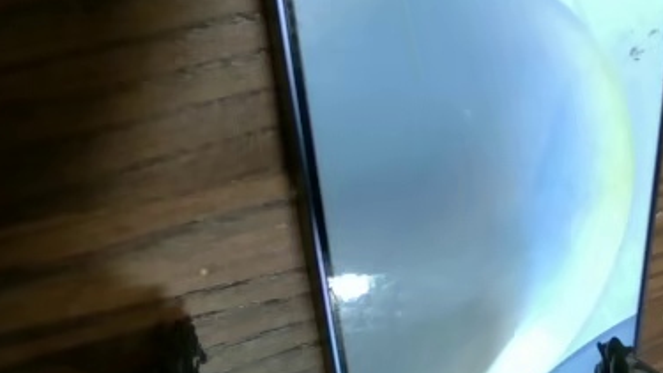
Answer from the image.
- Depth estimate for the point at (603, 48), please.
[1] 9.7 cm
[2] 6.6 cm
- [1]
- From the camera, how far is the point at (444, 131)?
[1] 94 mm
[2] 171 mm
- [1]
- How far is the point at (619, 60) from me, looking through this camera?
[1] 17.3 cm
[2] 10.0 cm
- [2]
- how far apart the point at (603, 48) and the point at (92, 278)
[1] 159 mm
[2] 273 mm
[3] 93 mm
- [3]
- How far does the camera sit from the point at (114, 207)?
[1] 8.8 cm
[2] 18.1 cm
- [1]
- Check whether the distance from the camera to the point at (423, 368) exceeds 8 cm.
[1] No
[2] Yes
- [2]
